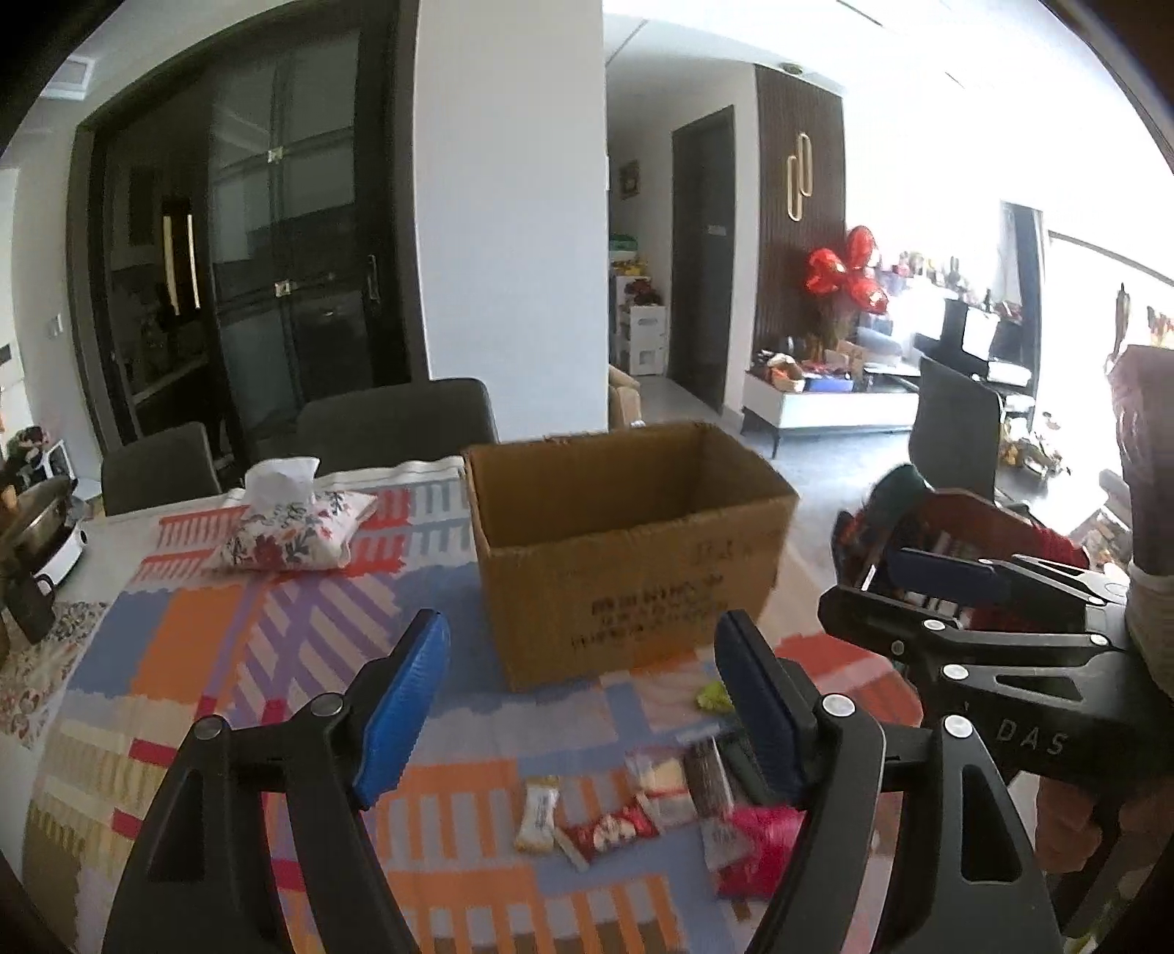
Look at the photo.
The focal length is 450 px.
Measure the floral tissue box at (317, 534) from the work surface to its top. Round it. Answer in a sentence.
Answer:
Its top is 6 cm up.
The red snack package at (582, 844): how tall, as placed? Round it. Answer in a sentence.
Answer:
It's 2 cm tall.
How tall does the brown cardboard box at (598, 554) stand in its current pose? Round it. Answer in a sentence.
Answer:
Its top is 15 cm up.
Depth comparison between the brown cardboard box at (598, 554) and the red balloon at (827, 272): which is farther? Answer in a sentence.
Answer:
It would be the red balloon.
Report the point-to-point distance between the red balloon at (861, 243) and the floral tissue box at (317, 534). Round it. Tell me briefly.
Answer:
Close to 295 cm.
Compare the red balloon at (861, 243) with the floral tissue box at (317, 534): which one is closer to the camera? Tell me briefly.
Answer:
Looks like the floral tissue box.
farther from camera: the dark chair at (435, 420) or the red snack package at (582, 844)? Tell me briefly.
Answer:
Looks like the dark chair.
